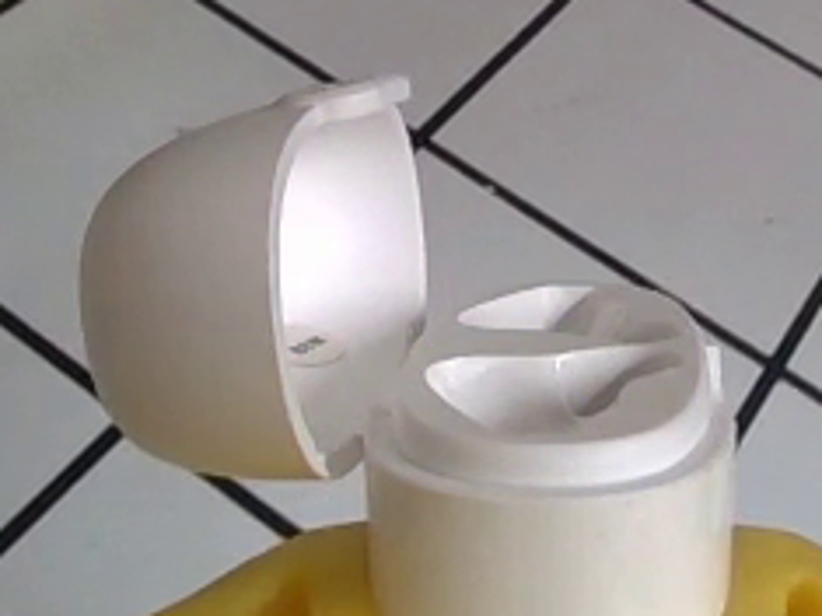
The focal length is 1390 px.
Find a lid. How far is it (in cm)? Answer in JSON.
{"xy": [257, 250], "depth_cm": 8.0}
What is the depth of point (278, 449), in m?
0.085
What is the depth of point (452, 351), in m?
0.077
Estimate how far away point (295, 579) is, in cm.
8.3
